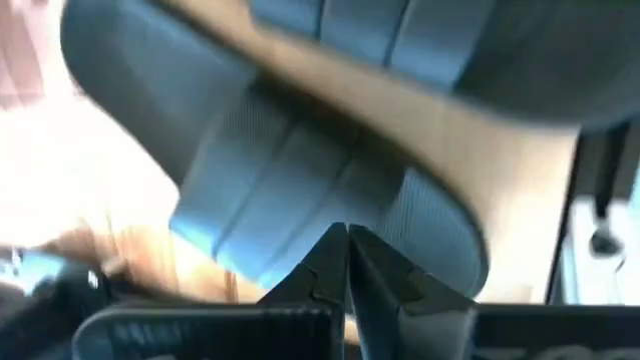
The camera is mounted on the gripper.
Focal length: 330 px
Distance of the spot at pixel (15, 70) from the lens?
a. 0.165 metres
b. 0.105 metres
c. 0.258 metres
c
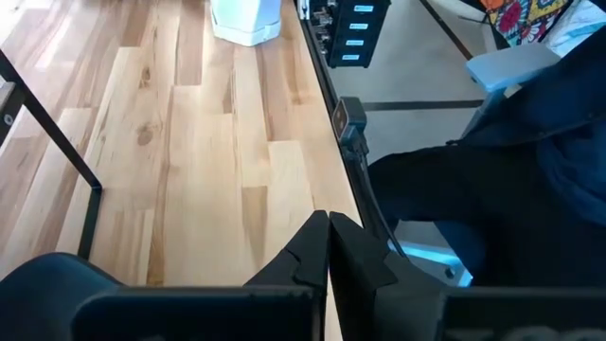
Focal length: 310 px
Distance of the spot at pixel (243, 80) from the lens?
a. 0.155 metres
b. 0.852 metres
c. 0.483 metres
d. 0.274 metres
c
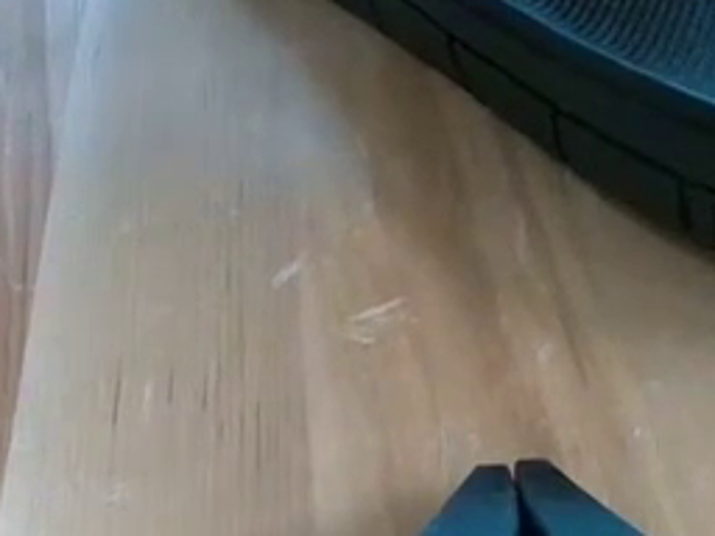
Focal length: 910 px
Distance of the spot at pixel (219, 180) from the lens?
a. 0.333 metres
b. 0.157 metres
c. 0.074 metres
b
